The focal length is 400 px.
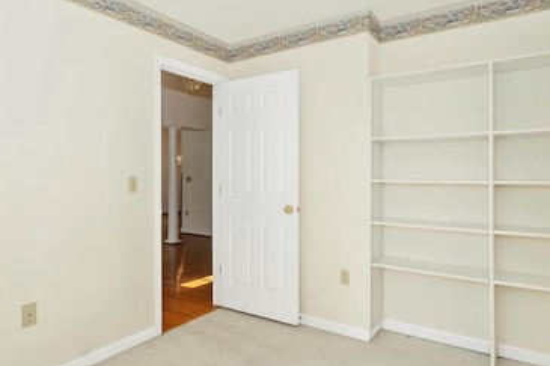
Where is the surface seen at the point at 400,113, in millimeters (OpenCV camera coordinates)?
(938, -538, 3163)

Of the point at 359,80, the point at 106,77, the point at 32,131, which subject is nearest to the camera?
the point at 32,131

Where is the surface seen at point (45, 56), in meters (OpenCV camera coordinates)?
(-1.34, -0.74, 2.15)

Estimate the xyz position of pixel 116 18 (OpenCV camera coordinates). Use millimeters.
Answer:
(-1086, -1123, 2561)

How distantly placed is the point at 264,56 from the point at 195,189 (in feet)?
15.3

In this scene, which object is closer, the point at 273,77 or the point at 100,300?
the point at 100,300

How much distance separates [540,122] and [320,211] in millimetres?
1554

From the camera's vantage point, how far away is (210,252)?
606cm

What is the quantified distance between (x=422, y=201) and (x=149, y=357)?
2.26 metres

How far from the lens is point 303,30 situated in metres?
3.26

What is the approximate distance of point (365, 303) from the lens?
3.06 m

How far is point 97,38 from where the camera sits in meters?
2.44

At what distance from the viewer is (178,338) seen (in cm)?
292

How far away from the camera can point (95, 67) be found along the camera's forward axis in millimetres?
2434

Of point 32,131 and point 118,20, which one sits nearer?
point 32,131

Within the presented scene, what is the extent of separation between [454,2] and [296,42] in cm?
115

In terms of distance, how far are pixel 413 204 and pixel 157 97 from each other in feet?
6.93

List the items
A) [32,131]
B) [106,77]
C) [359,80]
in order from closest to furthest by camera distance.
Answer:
[32,131] < [106,77] < [359,80]

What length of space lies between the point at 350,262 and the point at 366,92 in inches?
50.9

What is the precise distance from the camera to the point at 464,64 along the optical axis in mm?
2791

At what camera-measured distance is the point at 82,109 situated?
7.73 feet

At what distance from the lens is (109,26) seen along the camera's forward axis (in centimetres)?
252

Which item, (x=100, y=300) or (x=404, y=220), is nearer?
(x=100, y=300)
